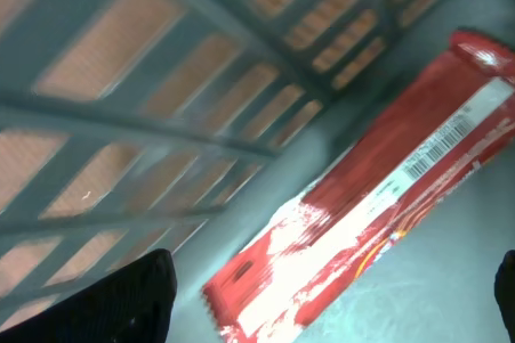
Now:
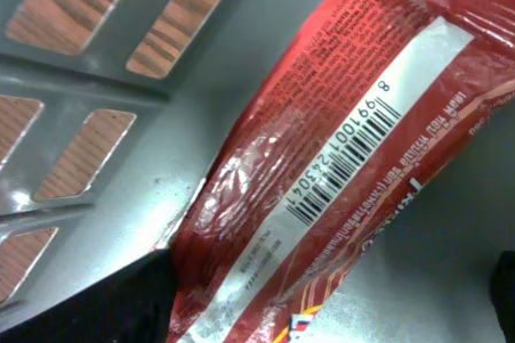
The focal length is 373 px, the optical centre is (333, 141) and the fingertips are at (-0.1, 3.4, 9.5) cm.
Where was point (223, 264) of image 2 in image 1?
[361, 193]
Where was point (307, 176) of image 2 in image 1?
[417, 153]
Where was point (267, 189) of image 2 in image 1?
[393, 159]
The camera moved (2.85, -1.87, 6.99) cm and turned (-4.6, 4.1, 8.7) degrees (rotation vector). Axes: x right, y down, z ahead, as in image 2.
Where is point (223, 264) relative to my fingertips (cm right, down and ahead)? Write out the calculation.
Match in image 1: (361, 193)
Lens distortion: small
Without the rotation = (361, 193) rotated by (4.6, -4.1, -8.7) degrees = (339, 160)
Shift in x = 339 − 223 = 116 px
Pixels from centre = 339 − 333 = 6 px
Depth = (focal length × move right − pixels from centre × move ahead) ÷ shift = (373 × 2.85 − 6 × 6.99) ÷ 116 = (1063.05 − 41.94) ÷ 116 = 1021.11 ÷ 116 = 8.8 cm
Right of the camera = (x − centre x) × depth ÷ focal length = (223 − 333) × 8.8 ÷ 373 = -2.6 cm
Down from the camera = (y − centre y) × depth ÷ focal length = (264 − 141) × 8.8 ÷ 373 = 2.9 cm
From the fingertips = (right, down, depth) − fingertips = (-2.6, 2.9, 8.8) − (-0.1, 3.4, 9.5) = (-2.5, -0.5, -0.7) cm
If I closed now, would that point be between the fingertips? maybe
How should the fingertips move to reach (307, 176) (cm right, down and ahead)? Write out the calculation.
Match in image 1: (417, 153)
Lens distortion: small
Without the rotation = (417, 153) rotated by (4.6, -4.1, -8.7) degrees = (388, 112)
Shift in x = 388 − 307 = 81 px
Pixels from centre = 388 − 333 = 55 px
Depth = (focal length × move right − pixels from centre × move ahead) ÷ shift = (373 × 2.85 − 55 × 6.99) ÷ 81 = (1063.05 − 384.45) ÷ 81 = 678.6 ÷ 81 = 8.4 cm
Right of the camera = (x − centre x) × depth ÷ focal length = (307 − 333) × 8.4 ÷ 373 = -0.6 cm
Down from the camera = (y − centre y) × depth ÷ focal length = (176 − 141) × 8.4 ÷ 373 = 0.8 cm
From the fingertips = (right, down, depth) − fingertips = (-0.6, 0.8, 8.4) − (-0.1, 3.4, 9.5) = (-0.5, -2.6, -1.1) cm
If I closed now, would that point be between the fingertips? no
